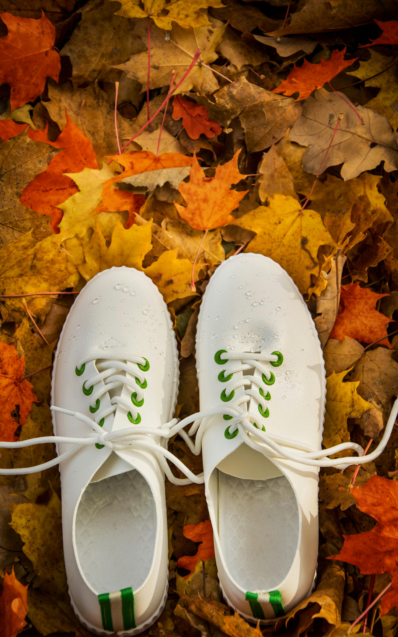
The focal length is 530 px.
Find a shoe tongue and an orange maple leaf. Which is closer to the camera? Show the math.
Shoe tongue: pixel (249, 464), depth ≈ 38.3 cm
Orange maple leaf: pixel (55, 176), depth ≈ 43.9 cm
Depths: 38.3 < 43.9
Closer to the camera: shoe tongue
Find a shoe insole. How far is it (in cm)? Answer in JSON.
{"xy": [116, 532], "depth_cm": 37.4}
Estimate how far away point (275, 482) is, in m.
0.383
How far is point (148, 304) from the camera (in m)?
0.425
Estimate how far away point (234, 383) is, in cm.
38.7
